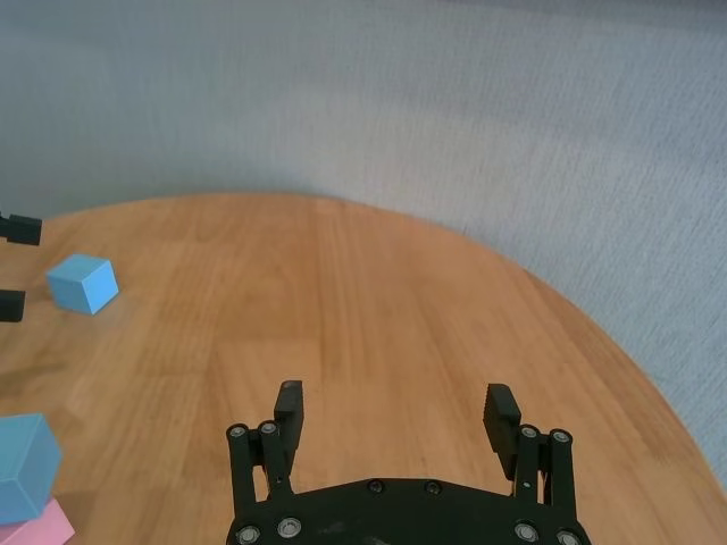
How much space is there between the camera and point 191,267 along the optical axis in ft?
1.27

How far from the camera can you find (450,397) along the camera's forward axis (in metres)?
0.29

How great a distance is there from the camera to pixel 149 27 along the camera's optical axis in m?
0.51

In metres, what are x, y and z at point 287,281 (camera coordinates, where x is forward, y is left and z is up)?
(0.384, 0.064, -0.005)

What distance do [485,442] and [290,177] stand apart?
384mm

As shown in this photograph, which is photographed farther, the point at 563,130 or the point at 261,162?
the point at 261,162

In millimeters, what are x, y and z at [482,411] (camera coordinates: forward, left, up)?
(284, -75, -87)

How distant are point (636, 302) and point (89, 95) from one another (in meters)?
0.71

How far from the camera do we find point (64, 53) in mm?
576

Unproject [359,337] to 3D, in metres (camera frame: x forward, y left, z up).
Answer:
(0.332, 0.003, -0.046)

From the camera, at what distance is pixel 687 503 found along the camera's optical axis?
9.50 inches

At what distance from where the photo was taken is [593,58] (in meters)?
0.36

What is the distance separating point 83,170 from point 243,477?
27.67 inches

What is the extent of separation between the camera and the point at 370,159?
0.49 m

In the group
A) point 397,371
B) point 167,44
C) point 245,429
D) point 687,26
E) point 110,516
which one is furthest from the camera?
point 167,44

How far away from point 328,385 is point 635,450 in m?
0.19

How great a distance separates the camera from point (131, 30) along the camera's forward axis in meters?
0.52

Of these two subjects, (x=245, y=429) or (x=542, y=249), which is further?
(x=542, y=249)

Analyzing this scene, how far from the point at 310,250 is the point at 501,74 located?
0.769ft

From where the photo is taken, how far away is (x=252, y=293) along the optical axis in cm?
36.5

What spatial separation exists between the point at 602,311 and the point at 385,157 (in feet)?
0.93

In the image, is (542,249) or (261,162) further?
(261,162)

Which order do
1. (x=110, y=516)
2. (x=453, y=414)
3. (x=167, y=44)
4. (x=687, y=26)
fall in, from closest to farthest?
1. (x=110, y=516)
2. (x=453, y=414)
3. (x=687, y=26)
4. (x=167, y=44)
